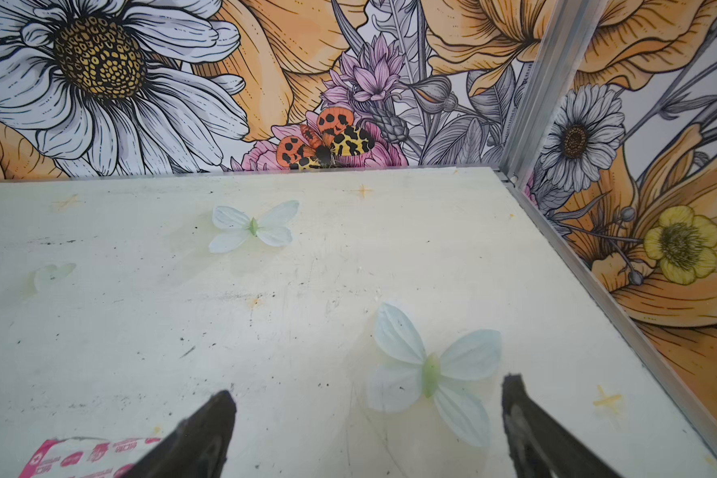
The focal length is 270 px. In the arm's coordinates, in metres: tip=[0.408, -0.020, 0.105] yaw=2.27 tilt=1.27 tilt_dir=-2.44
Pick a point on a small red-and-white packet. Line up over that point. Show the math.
Small red-and-white packet: at (73, 457)
Going straight down, the gripper lands at: (366, 465)
Error right in the image ≈ -0.179 m
Error up in the image ≈ 0.006 m
Image right, in the arm's axes = (cos(yaw), sin(yaw)) = (cos(2.27), sin(2.27)) = (-0.644, 0.765)
Image up, in the arm's axes = (-sin(yaw), cos(yaw)) = (-0.765, -0.644)
Move = error right · image right + error up · image up = -0.179 · (-0.644, 0.765) + 0.006 · (-0.765, -0.644) = (0.111, -0.141) m
Target = tip + move = (0.408, -0.020) + (0.111, -0.141) = (0.519, -0.161) m
Distance to move = √(0.111² + (-0.141)²) = 0.179 m
Lined up to begin with (within 0.02 m)? 0.179 ≥ 0.02, so no
